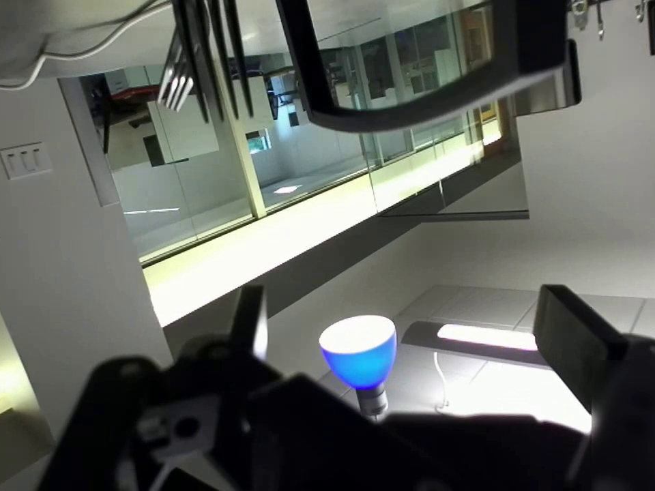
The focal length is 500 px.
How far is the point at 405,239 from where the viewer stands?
12.045 ft

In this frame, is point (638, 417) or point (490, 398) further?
point (490, 398)

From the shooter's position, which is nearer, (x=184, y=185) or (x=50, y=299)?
(x=50, y=299)

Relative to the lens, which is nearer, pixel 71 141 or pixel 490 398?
pixel 71 141

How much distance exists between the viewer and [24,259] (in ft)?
6.039

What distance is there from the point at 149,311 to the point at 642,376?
7.516ft

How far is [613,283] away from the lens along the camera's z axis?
315.9 cm

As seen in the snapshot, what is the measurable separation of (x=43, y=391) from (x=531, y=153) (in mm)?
2978

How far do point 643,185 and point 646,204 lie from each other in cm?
11.2

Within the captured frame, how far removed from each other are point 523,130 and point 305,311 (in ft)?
5.857

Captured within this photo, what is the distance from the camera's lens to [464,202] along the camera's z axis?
157.22 inches

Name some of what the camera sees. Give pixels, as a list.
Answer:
- silvery fork [178,71]

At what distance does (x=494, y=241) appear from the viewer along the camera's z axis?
3.594m

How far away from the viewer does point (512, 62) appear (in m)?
0.149

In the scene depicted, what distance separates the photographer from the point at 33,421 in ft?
6.726

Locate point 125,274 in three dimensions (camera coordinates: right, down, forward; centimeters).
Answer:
(-87.4, 12.5, 212.7)

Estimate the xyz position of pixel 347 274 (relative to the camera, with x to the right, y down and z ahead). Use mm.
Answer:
(126, 186, 3218)

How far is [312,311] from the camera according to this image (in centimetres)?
298.6
